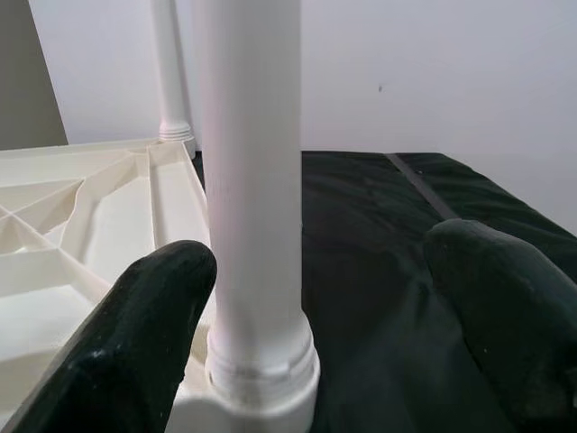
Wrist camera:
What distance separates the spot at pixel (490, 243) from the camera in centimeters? 7.7
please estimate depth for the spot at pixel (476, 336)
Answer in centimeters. 7.7
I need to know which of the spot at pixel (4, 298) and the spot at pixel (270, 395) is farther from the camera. spot at pixel (4, 298)
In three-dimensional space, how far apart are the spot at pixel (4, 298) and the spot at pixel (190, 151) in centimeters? 33.2
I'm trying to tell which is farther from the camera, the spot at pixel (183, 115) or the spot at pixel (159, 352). spot at pixel (183, 115)
